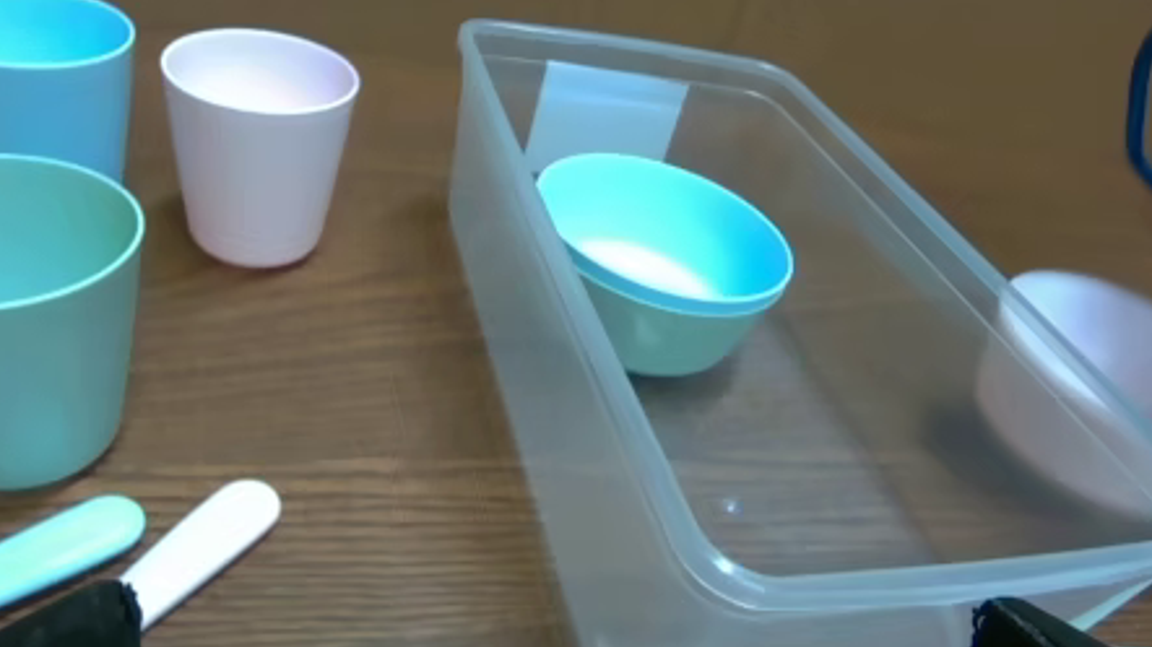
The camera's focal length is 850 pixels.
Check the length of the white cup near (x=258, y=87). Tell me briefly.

10.1 cm.

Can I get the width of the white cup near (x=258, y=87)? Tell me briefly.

Something like 6.4 cm.

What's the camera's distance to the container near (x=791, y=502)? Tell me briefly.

Depth: 34.5 cm.

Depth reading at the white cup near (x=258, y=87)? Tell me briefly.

37.1 cm or so.

